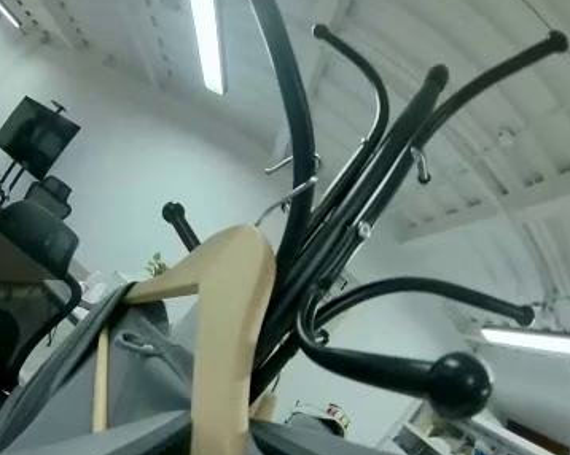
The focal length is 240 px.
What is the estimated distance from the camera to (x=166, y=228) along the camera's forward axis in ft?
7.052

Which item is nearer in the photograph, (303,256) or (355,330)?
(303,256)

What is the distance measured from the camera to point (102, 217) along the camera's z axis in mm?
2016

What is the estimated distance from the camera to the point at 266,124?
2.460 m

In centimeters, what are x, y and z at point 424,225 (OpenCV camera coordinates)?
(127.6, -6.5, 221.3)

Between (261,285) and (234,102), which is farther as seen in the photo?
(234,102)

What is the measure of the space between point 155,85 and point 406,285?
11.060 ft

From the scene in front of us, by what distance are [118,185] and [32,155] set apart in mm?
1113

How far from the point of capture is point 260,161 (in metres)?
2.570

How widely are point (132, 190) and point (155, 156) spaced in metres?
0.436

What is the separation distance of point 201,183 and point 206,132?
24.87 inches

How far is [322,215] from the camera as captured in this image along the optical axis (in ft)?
0.611

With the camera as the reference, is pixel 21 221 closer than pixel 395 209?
Yes

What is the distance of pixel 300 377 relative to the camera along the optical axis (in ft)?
6.091

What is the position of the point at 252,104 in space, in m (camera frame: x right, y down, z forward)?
(-0.266, -1.201, 2.317)

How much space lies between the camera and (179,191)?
2277 millimetres

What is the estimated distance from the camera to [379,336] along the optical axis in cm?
219.5
